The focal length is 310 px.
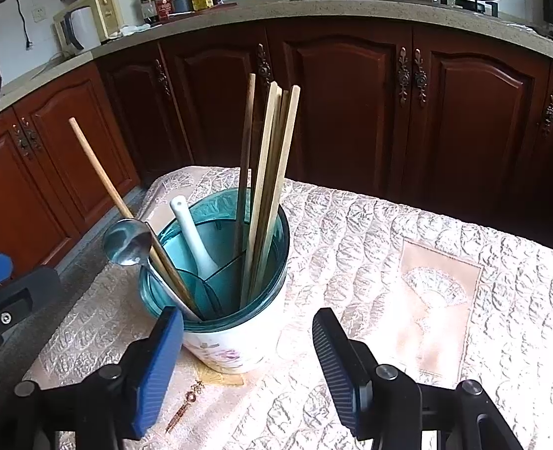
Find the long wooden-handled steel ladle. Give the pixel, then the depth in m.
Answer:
(129,243), 0.208 m

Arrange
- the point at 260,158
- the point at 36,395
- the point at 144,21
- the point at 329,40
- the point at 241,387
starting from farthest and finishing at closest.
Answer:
the point at 144,21 → the point at 329,40 → the point at 241,387 → the point at 260,158 → the point at 36,395

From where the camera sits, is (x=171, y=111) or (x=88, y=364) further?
(x=171, y=111)

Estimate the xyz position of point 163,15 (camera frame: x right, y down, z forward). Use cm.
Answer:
(-47.2, -94.2, 104.5)

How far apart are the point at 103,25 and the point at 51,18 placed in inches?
20.19

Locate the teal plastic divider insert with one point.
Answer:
[225,305]

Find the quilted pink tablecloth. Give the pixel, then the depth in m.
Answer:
[462, 329], 0.270 m

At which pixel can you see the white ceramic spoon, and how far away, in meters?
(192, 236), 0.266 meters

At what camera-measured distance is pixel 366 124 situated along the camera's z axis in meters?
0.836

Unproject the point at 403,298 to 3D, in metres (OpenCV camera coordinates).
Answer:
(0.142, 0.079, 0.310)

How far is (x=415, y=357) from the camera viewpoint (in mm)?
262

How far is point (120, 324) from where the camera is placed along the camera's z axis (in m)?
0.318

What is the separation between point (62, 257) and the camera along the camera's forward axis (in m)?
1.090

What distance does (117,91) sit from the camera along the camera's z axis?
1085 mm

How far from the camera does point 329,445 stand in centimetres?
21.2

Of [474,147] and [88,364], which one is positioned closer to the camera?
[88,364]

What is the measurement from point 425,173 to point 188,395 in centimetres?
86.9

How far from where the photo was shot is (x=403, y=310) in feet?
0.988

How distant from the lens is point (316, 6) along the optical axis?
0.634 meters

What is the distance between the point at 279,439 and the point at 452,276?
0.813 feet

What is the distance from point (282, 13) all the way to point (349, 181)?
1.888ft
